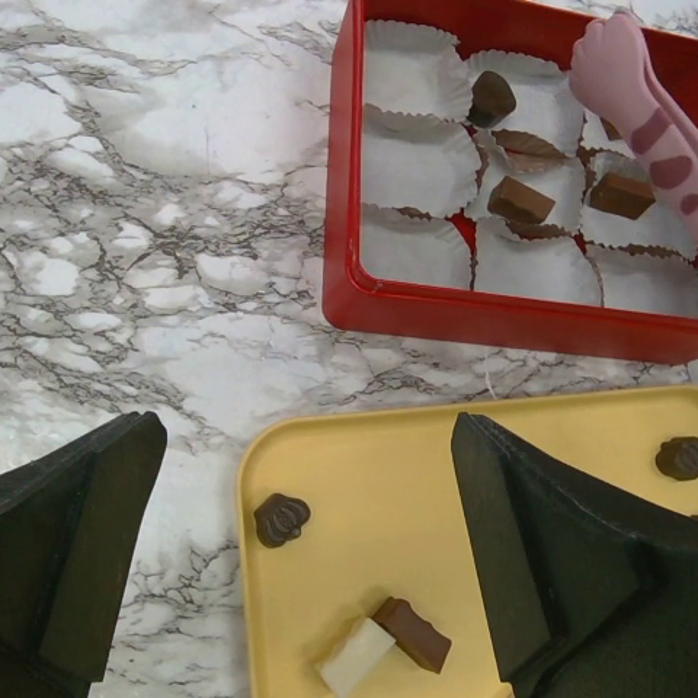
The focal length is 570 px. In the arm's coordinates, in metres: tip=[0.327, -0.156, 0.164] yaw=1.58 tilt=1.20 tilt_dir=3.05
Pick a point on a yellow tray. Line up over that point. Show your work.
Yellow tray: at (384, 534)
Spot straight below the gripper: (247, 482)
Gap right in the picture ~ 0.072 m
Gap up in the picture ~ -0.025 m
Picture right, in the arm's axes = (cos(yaw), sin(yaw)) = (cos(1.58), sin(1.58)) = (-0.009, 1.000)
Picture up, in the arm's axes = (-sin(yaw), cos(yaw)) = (-1.000, -0.009)
Move = gap right * picture right + gap up * picture up = 0.072 * (-0.009, 1.000) + (-0.025) * (-1.000, -0.009) = (0.024, 0.072) m
New position = tip + move = (0.327, -0.156) + (0.024, 0.072) = (0.351, -0.084) m
Distance to move = sqrt(0.024**2 + 0.072**2) = 0.076 m
Already lined up (within 0.02 m)? 0.076 >= 0.02, so no
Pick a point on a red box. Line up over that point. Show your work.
Red box: at (694, 69)
Spot straight below the gripper: (247, 482)
Gap right in the picture ~ 0.280 m
Gap up in the picture ~ 0.269 m
Picture right, in the arm's axes = (cos(yaw), sin(yaw)) = (cos(1.58), sin(1.58)) = (-0.009, 1.000)
Picture up, in the arm's axes = (-sin(yaw), cos(yaw)) = (-1.000, -0.009)
Move = gap right * picture right + gap up * picture up = 0.280 * (-0.009, 1.000) + 0.269 * (-1.000, -0.009) = (-0.272, 0.278) m
New position = tip + move = (0.327, -0.156) + (-0.272, 0.278) = (0.055, 0.122) m
Distance to move = sqrt((-0.272)**2 + 0.278**2) = 0.389 m
Already lined up (within 0.02 m)? 0.389 >= 0.02, so no
